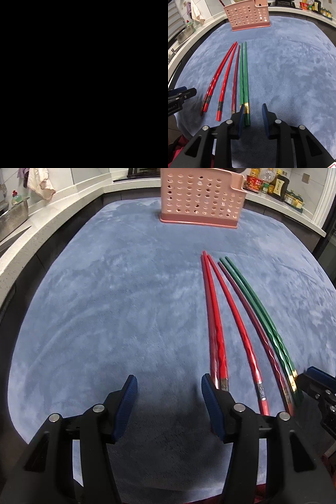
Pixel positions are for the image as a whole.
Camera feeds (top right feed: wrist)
The camera depth at the blue desk located at column 298, row 77 is 0.141 m.
Between the green chopsticks located at column 244, row 77 and the surface at column 282, row 119, the greater distance from the camera belongs to the green chopsticks located at column 244, row 77.
A string stretched from the blue desk located at column 298, row 77 to the green chopsticks located at column 244, row 77 would measure 0.114 m.
The nearer to the camera, of the surface at column 230, row 59 and the surface at column 220, row 51, is the surface at column 230, row 59.
From the viewpoint of this photo, the surface at column 248, row 69 is 0.178 m away.
